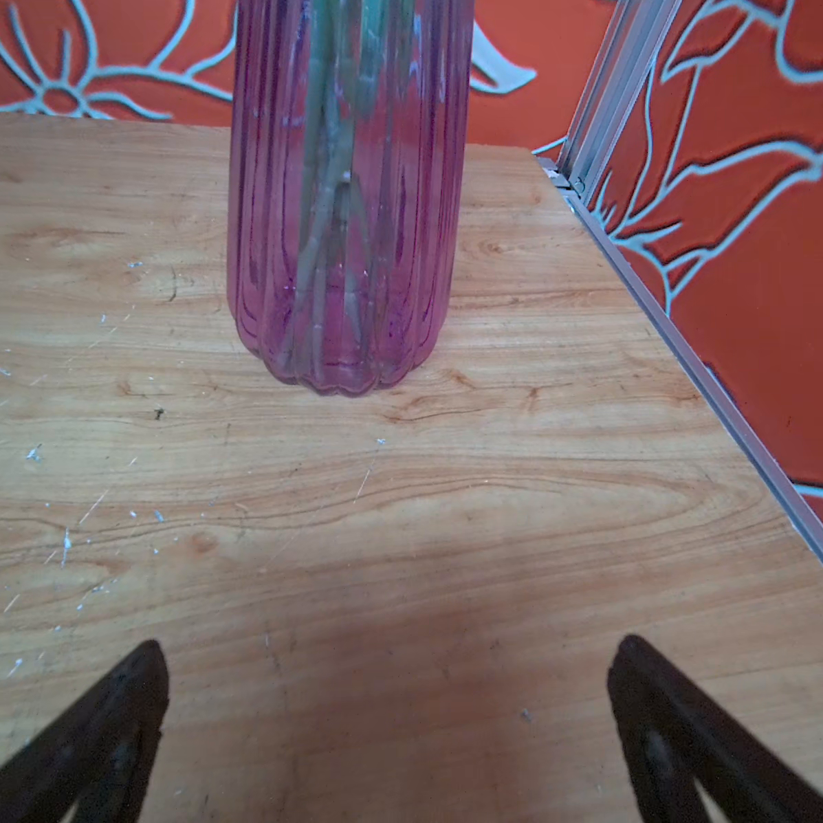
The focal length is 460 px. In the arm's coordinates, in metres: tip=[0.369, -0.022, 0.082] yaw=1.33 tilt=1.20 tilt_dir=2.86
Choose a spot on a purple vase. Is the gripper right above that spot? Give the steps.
Purple vase: pixel (344, 212)
Where the gripper would land: (363, 723)
Gap right in the picture ≈ -0.017 m
Gap up in the picture ≈ 0.129 m
Picture right, in the arm's axes = (cos(yaw), sin(yaw)) = (cos(1.33), sin(1.33)) = (0.238, 0.971)
Picture up, in the arm's axes = (-sin(yaw), cos(yaw)) = (-0.971, 0.238)
Move = gap right × picture right + gap up × picture up = -0.017 × (0.238, 0.971) + 0.129 × (-0.971, 0.238) = (-0.129, 0.014) m
Target = tip + move = (0.369, -0.022) + (-0.129, 0.014) = (0.240, -0.008) m
Length of the move = √((-0.129)² + 0.014²) = 0.130 m
Lined up (within 0.02 m)? 0.130 ≥ 0.02, so no
